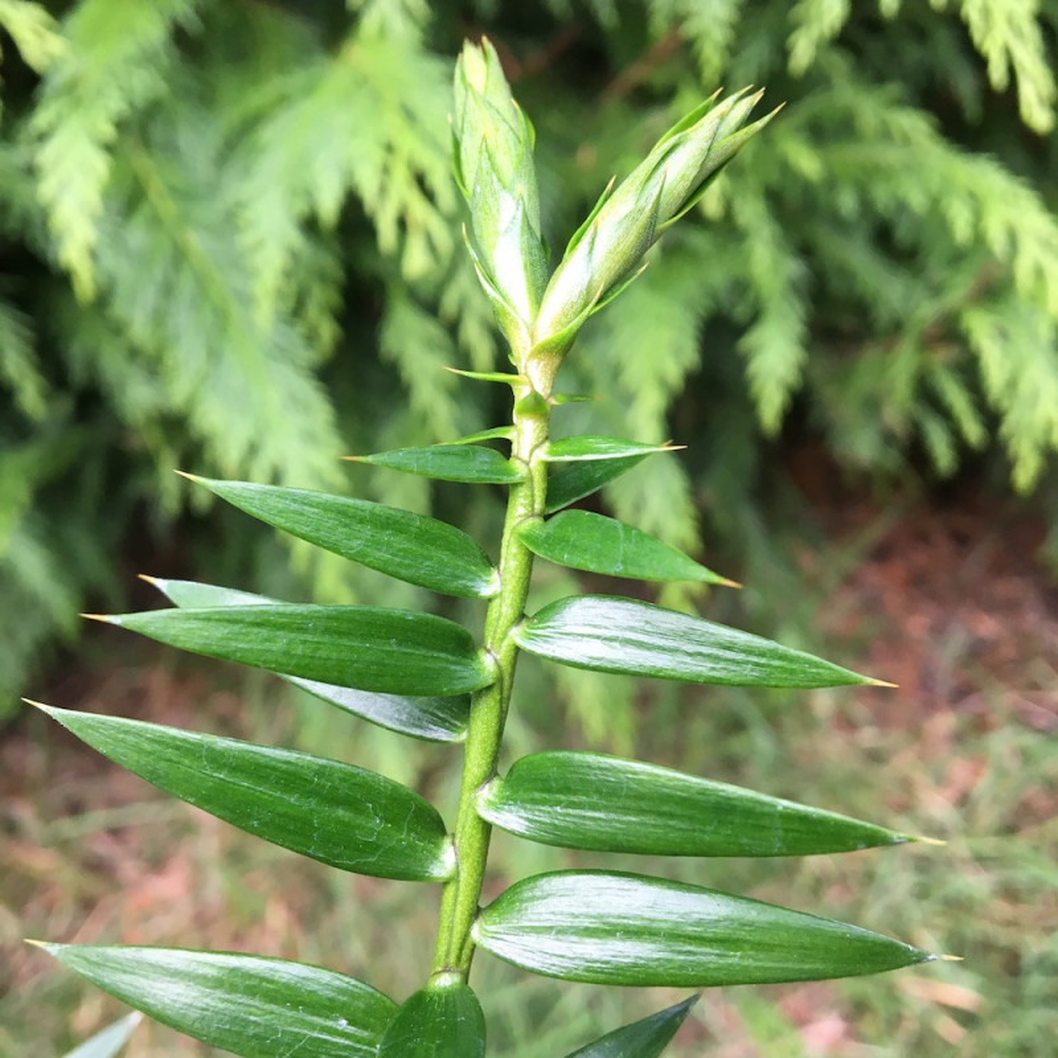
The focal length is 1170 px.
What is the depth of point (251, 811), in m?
0.107
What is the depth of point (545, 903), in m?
0.113
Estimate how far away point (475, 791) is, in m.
0.115
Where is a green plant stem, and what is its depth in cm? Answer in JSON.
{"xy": [496, 694], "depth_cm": 11.4}
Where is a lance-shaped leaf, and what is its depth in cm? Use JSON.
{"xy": [671, 934], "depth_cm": 10.6}
